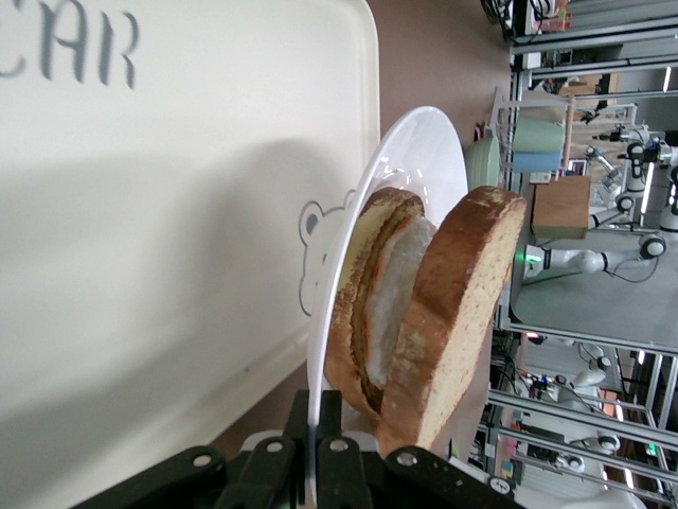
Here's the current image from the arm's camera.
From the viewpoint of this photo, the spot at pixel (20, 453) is 16 cm away.
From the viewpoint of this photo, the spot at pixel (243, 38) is 23 cm away.
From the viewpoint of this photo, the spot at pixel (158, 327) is 20 cm away.
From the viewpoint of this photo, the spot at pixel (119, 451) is 19 cm away.
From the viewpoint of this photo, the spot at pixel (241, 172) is 24 cm away.
